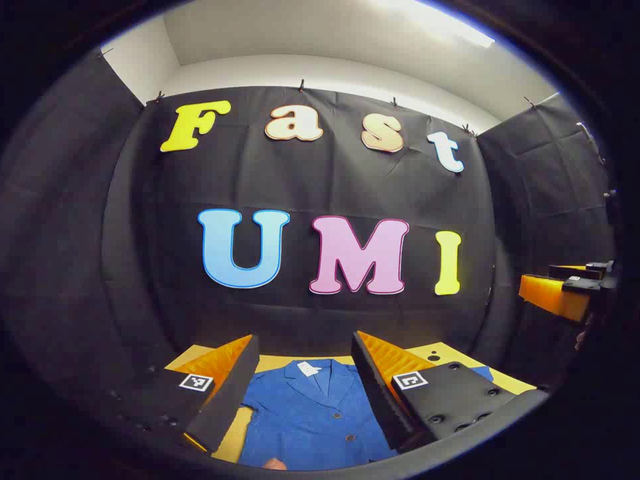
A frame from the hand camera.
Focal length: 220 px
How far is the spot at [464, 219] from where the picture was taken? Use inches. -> approx. 31.9 inches
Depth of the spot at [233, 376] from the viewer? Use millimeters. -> approx. 80 millimeters
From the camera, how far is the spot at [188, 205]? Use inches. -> approx. 27.5 inches
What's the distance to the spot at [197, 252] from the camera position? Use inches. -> approx. 27.4 inches
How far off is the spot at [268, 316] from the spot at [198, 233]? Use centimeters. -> approx. 43.5 centimeters
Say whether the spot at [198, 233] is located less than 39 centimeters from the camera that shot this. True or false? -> false
